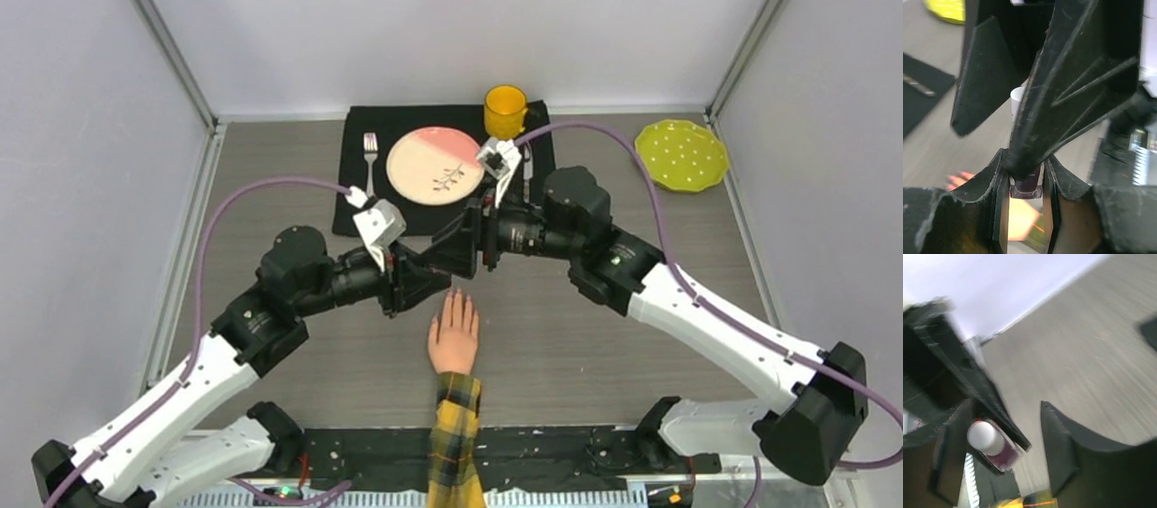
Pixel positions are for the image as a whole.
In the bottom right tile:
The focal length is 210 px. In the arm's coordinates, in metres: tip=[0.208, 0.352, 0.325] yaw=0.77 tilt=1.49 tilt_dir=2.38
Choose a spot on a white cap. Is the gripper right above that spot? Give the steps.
White cap: pixel (981, 436)
Spot straight below the gripper: (1093, 475)
Error right in the image ≈ -0.002 m
Error up in the image ≈ -0.029 m, ignoring height (the point only appears above the landing spot because of the viewpoint)
Image right, in the arm's axes = (cos(yaw), sin(yaw)) = (cos(0.77), sin(0.77)) = (0.718, 0.696)
Image up, in the arm's axes = (-sin(yaw), cos(yaw)) = (-0.696, 0.718)
Move = error right · image right + error up · image up = -0.002 · (0.718, 0.696) + (-0.029) · (-0.696, 0.718) = (0.019, -0.022) m
Target = tip + move = (0.208, 0.352) + (0.019, -0.022) = (0.227, 0.330) m
Distance to move = √(0.019² + (-0.022)²) = 0.029 m
Lined up (within 0.02 m)? 0.029 ≥ 0.02, so no
